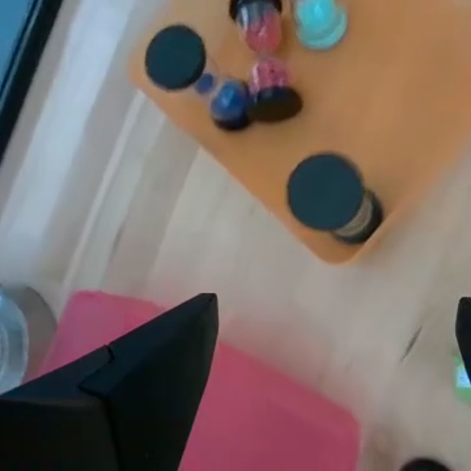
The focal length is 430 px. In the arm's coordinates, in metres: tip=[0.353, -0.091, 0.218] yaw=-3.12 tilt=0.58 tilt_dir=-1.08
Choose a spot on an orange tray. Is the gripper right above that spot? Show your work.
Orange tray: at (448, 90)
Spot straight below the gripper: (393, 310)
Offset right in the picture ≈ 0.049 m
Offset up in the picture ≈ 0.168 m
Picture right, in the arm's axes = (cos(yaw), sin(yaw)) = (cos(-3.12), sin(-3.12)) = (-1.000, -0.022)
Picture up, in the arm's axes = (-sin(yaw), cos(yaw)) = (0.022, -1.000)
Move = offset right · picture right + offset up · picture up = 0.049 · (-1.000, -0.022) + 0.168 · (0.022, -1.000) = (-0.045, -0.169) m
Target = tip + move = (0.353, -0.091) + (-0.045, -0.169) = (0.308, -0.260) m
Distance to move = √((-0.045)² + (-0.169)²) = 0.175 m
Lined up (within 0.02 m)? 0.175 ≥ 0.02, so no
